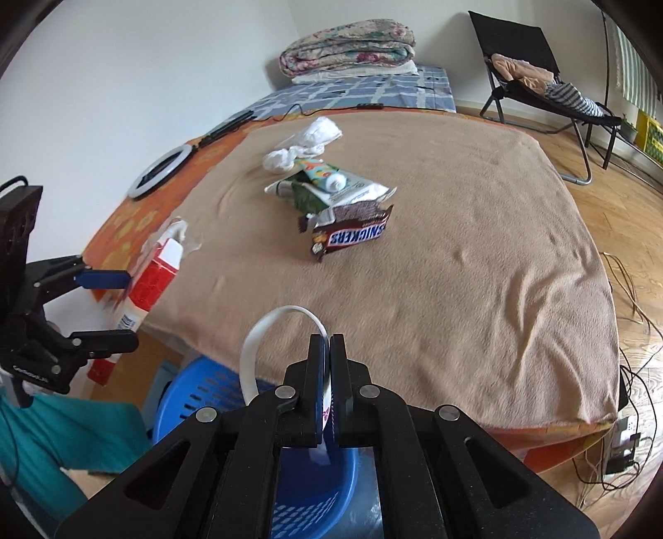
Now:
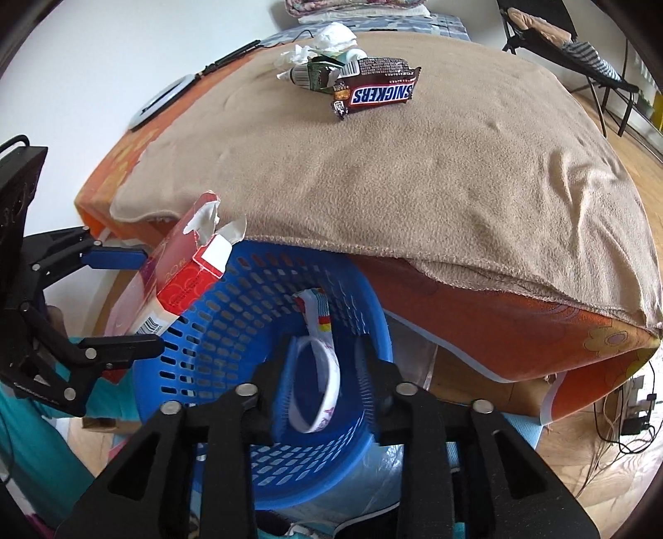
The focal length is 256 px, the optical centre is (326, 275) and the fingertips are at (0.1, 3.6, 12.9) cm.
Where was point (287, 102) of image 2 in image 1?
[274, 224]
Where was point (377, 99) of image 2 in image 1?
[352, 240]
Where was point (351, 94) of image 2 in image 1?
[328, 237]
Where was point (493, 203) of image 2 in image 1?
[440, 354]
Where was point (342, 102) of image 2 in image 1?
[320, 244]
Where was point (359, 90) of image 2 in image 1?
[335, 233]
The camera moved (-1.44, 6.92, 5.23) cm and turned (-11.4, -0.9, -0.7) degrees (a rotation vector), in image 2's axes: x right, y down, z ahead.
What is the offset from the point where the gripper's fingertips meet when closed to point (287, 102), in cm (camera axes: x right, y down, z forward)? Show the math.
Match in image 1: (274, 224)
Lens distortion: too large to triangulate
Estimated depth ≈ 23.1 cm
Right of the camera ≈ -4.2 cm
Down from the camera ≈ -19.1 cm
Offset = (right, down, depth) - fingertips = (-4.2, -19.1, 23.1) - (0.1, 3.6, 12.9) = (-4.3, -22.7, 10.2) cm
Would the fingertips close on that exact spot? no
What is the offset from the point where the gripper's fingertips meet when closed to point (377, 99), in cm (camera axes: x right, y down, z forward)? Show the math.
Match in image 1: (352, 240)
Lens distortion: too large to triangulate
Estimated depth ≈ 17.6 cm
Right of the camera ≈ 4.4 cm
Down from the camera ≈ -14.9 cm
Offset = (right, down, depth) - fingertips = (4.4, -14.9, 17.6) - (0.1, 3.6, 12.9) = (4.3, -18.5, 4.7) cm
Would the fingertips close on that exact spot? no
